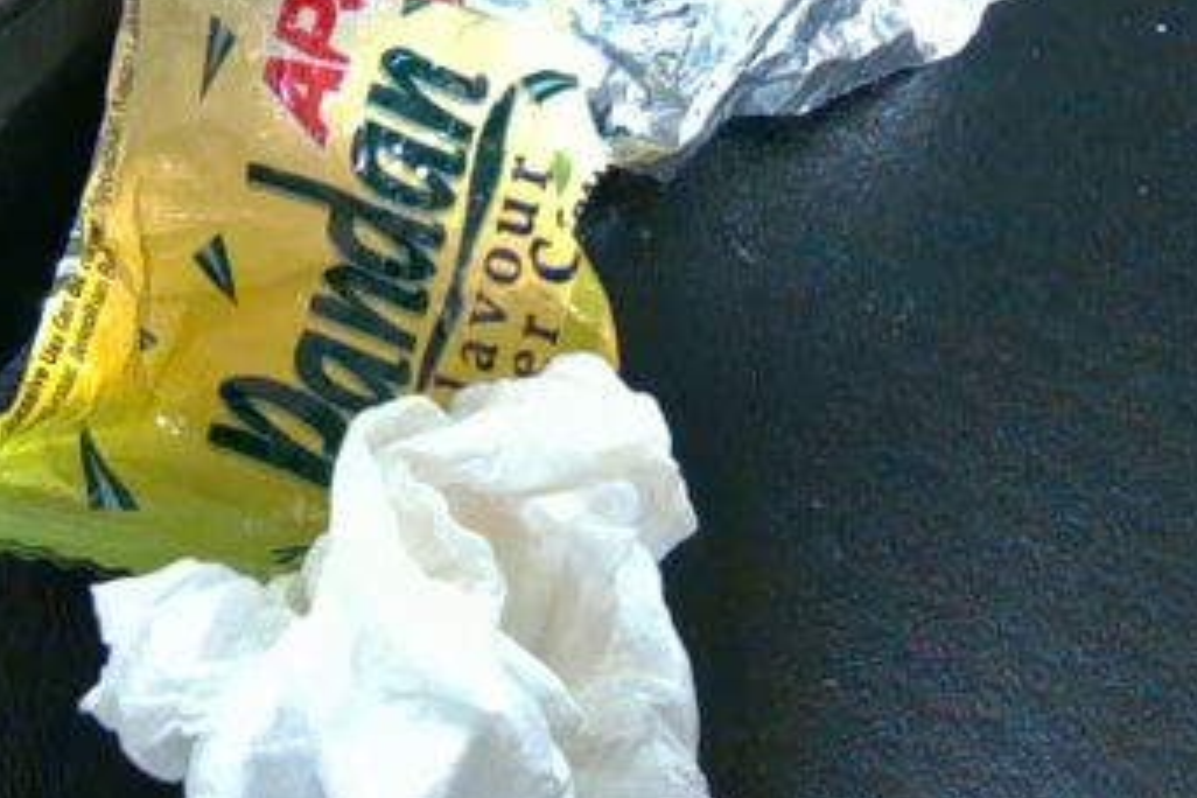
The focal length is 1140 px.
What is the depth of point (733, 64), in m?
0.109
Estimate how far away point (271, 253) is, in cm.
8.9
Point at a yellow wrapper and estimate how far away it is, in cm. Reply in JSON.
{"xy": [320, 267], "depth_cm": 8.9}
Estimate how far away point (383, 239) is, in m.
0.089
